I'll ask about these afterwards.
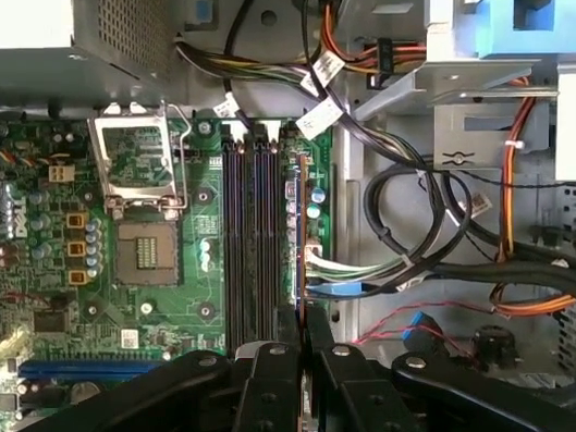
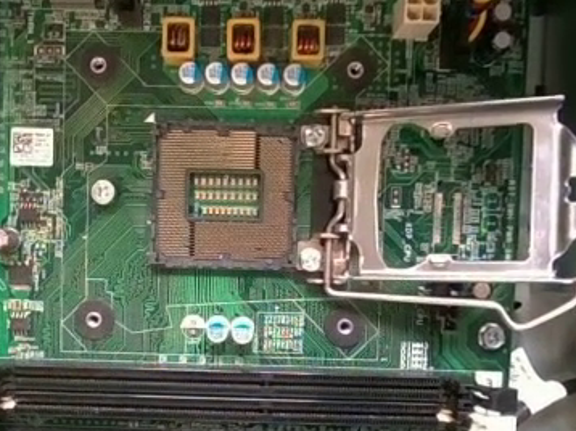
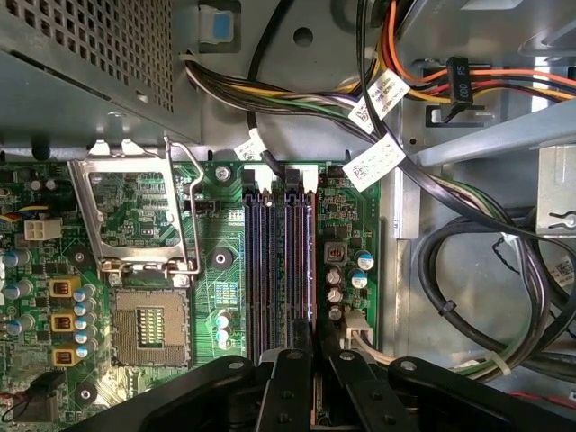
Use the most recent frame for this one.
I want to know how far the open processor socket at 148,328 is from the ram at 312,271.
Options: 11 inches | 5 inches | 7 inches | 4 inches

4 inches

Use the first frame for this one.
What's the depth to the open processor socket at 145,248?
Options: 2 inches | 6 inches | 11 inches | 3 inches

11 inches

